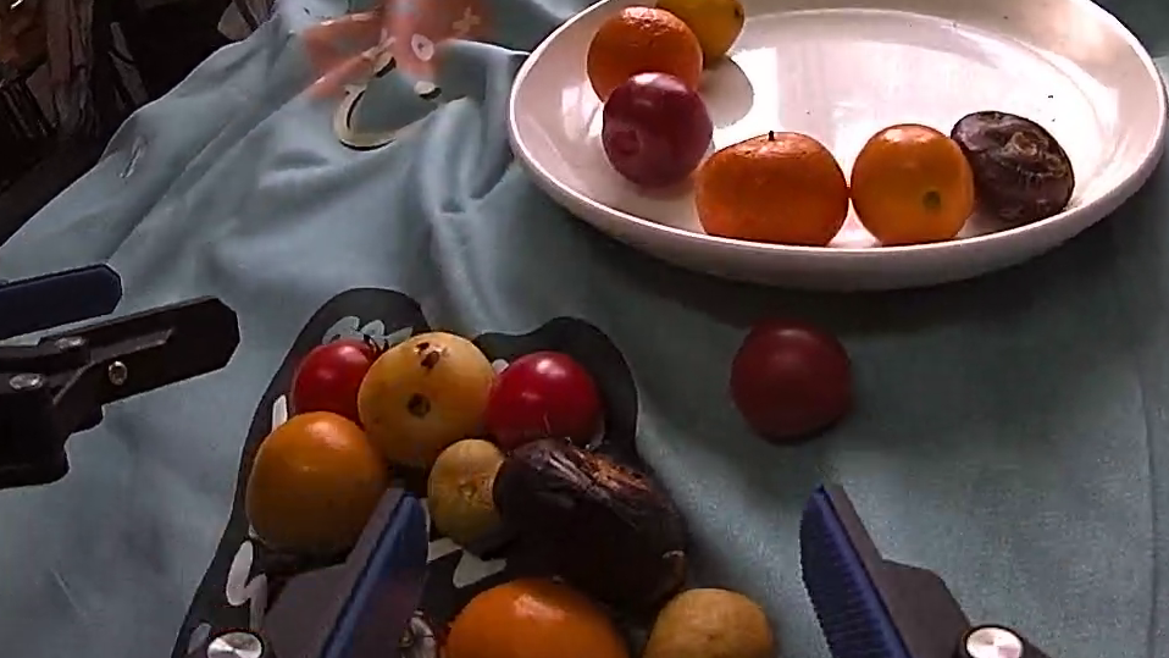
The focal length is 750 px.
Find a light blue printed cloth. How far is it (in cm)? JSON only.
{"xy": [1147, 448], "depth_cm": 15.2}
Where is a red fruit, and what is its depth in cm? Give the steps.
Location: (787, 370)
Endpoints: (730, 382), (851, 382)
Size in pixels = 851 - 730 = 121 px
Actual size ≈ 3.0 cm
Depth = focal length · actual size / size in pixels = 750 · 3.0 / 121 = 18.6 cm
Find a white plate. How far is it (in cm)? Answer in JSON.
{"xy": [856, 40], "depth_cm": 32.0}
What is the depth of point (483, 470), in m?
0.178
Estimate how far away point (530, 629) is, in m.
0.135
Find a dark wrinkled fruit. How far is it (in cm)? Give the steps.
Location: (591, 519)
Endpoints: (498, 475), (684, 568)
Size in pixels = √((684 - 498)² + (568 - 475)²) = 208 px
Actual size ≈ 4.4 cm
Depth = focal length · actual size / size in pixels = 750 · 4.4 / 208 = 15.9 cm
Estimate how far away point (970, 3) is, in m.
0.313
